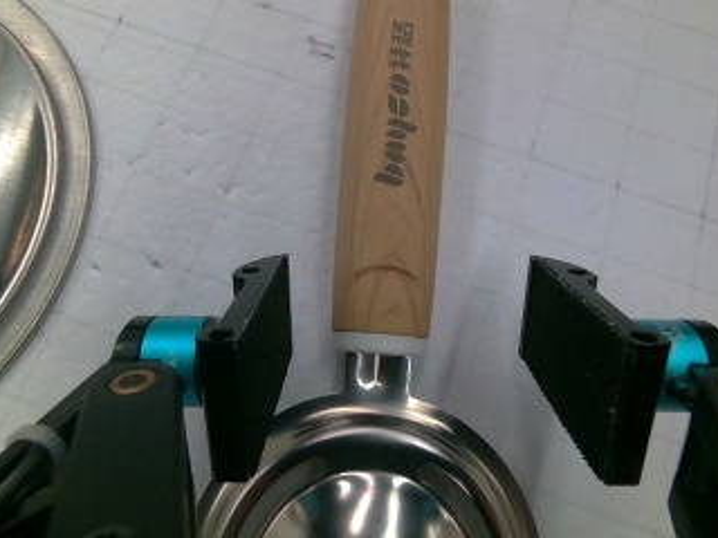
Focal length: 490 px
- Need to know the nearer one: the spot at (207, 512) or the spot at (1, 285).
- The spot at (207, 512) is closer to the camera.
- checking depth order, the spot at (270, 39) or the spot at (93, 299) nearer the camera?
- Going with the spot at (93, 299).
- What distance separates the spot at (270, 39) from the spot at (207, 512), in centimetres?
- Straight line: 11.8 centimeters.
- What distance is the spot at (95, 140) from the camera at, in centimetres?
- Its depth is about 12.5 centimeters.
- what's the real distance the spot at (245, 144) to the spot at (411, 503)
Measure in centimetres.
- They're about 9.5 centimeters apart.
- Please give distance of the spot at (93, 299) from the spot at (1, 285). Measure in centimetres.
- About 2.0 centimeters apart.
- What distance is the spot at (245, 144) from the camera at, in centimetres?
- I'd say 12.7 centimeters.
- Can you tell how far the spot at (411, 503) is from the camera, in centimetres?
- Depth: 10.2 centimeters.
